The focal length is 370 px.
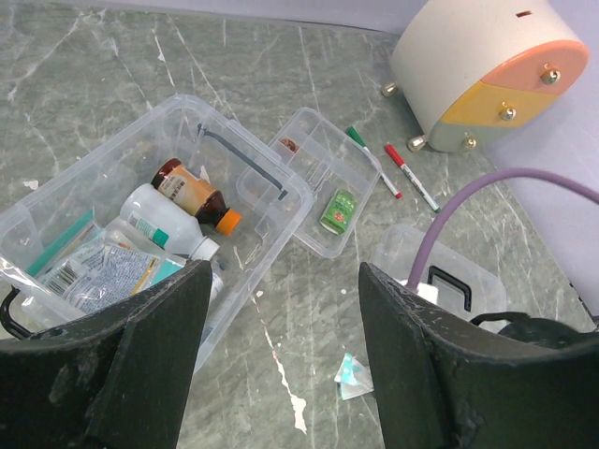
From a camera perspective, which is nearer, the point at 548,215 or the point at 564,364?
the point at 564,364

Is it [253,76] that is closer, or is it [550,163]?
[253,76]

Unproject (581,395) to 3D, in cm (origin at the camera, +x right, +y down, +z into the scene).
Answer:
(3.0, 1.8, 3.8)

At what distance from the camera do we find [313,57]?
25.72 inches

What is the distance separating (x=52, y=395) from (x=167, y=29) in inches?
23.49

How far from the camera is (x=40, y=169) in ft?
1.237

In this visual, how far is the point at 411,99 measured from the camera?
630mm

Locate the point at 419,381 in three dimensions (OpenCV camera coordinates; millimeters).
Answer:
(25, 32, 76)

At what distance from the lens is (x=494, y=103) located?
0.549 m

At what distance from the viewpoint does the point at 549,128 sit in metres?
0.708

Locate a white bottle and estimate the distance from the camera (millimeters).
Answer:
[161, 221], 362 millimeters

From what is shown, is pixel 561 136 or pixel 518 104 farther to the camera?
pixel 561 136

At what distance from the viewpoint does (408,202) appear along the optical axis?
1.936 ft

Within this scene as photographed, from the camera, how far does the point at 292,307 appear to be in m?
0.428

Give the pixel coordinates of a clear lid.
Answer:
[440,271]

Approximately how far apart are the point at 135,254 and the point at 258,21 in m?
0.498

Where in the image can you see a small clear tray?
[323,154]

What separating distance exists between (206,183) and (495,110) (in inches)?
18.18

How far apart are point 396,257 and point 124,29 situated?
0.498m

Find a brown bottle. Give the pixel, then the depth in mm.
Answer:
(192, 194), 390 mm

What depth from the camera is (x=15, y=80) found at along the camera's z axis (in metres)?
0.407
